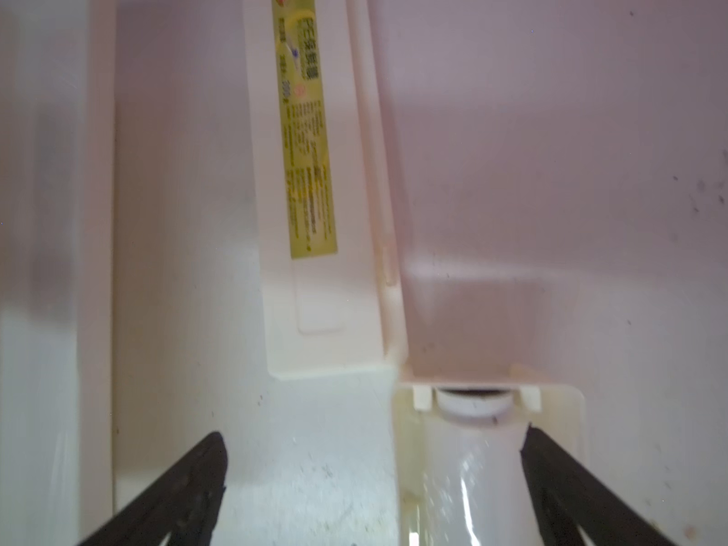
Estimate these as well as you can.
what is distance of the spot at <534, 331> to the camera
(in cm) 20.5 cm
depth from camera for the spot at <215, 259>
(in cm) 23.8 cm
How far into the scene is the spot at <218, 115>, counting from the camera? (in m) 0.247 m
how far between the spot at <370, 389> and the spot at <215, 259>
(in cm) 14.7 cm
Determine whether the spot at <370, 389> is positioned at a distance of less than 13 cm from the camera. no
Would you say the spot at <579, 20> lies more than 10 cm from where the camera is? yes
